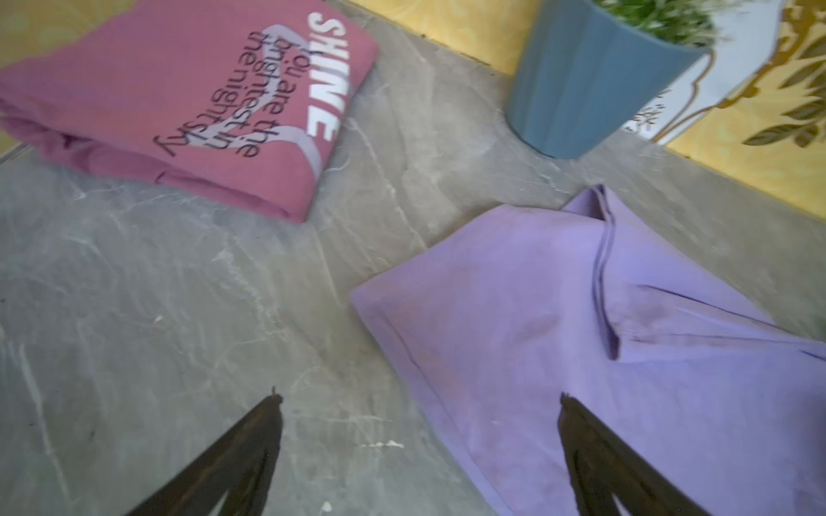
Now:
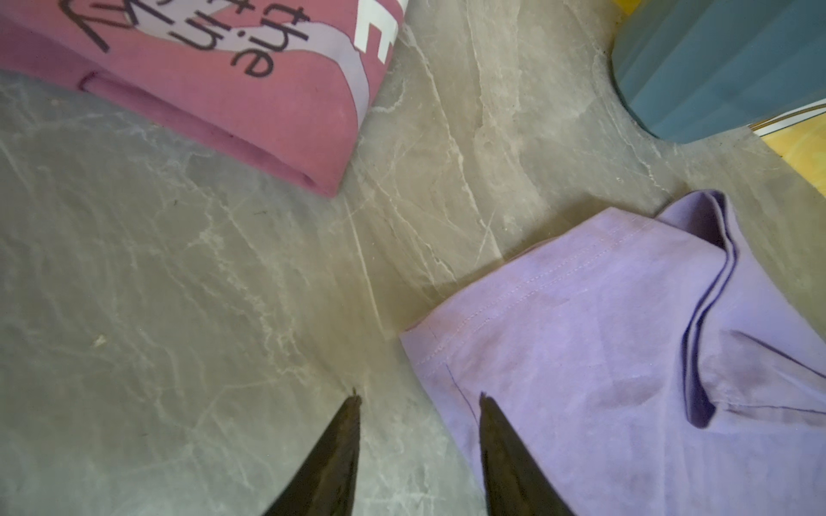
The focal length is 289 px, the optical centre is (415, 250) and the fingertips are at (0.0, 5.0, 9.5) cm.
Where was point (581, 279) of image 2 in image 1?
[487, 250]
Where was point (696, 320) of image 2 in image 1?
[597, 276]
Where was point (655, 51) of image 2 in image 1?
[523, 101]
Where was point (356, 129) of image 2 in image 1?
[313, 180]
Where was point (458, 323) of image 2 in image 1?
[392, 287]
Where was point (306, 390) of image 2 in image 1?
[285, 344]
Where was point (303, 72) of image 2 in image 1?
[276, 152]
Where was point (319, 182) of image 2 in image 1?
[289, 211]
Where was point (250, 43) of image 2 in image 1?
[246, 142]
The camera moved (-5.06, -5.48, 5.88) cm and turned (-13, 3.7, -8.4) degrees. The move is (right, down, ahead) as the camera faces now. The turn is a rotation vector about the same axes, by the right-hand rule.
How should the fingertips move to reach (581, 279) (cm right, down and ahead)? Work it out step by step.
Match in image 1: (487, 250)
Lens distortion: small
Corrected for the turn = (487, 250) rotated by (13, -3.7, 8.4) degrees = (473, 193)
Parallax in x = 473 - 581 = -108 px
Pixels from centre = 473 - 415 = 58 px
Depth = (focal length * move right - pixels from centre * move ahead) / parallax = (289 * (-5.06) - 58 * 5.88) / (-108) = (-1462.34 - 341.04) / (-108) = -1803.38 / (-108) = 16.7 cm
Right of the camera = (x - centre x) * depth / focal length = (581 - 415) * 16.7 / 289 = 9.6 cm
Down from the camera = (y - centre y) * depth / focal length = (279 - 250) * 16.7 / 289 = 1.7 cm
Offset = (right, down, depth) - fingertips = (9.6, 1.7, 16.7) - (0.0, 5.0, 9.5) = (9.6, -3.3, 7.2) cm
Is that point where the fingertips would close? no
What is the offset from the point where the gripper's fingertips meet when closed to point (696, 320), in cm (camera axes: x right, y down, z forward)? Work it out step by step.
Match in image 1: (597, 276)
Lens distortion: small
Corrected for the turn = (597, 276) rotated by (13, -3.7, 8.4) degrees = (570, 235)
Parallax in x = 570 - 696 = -126 px
Pixels from centre = 570 - 415 = 155 px
Depth = (focal length * move right - pixels from centre * move ahead) / parallax = (289 * (-5.06) - 155 * 5.88) / (-126) = (-1462.34 - 911.4) / (-126) = -2373.74 / (-126) = 18.8 cm
Right of the camera: about 18.4 cm
Down from the camera: about 4.3 cm
Offset = (right, down, depth) - fingertips = (18.4, 4.3, 18.8) - (0.0, 5.0, 9.5) = (18.4, -0.7, 9.3) cm
Is that point where the fingertips would close? no
